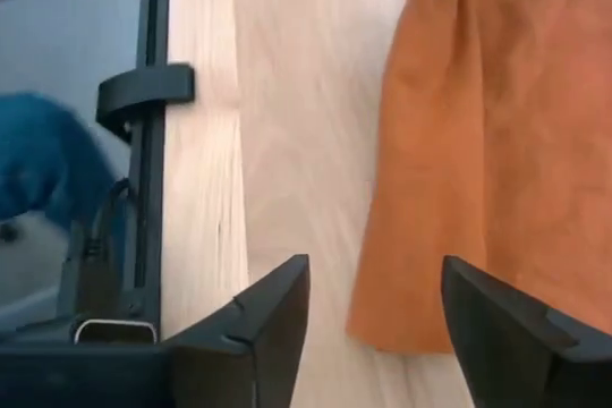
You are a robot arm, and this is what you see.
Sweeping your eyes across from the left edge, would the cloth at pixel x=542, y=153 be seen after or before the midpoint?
after
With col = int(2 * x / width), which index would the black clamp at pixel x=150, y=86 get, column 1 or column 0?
column 0
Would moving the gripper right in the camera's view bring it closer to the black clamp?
no
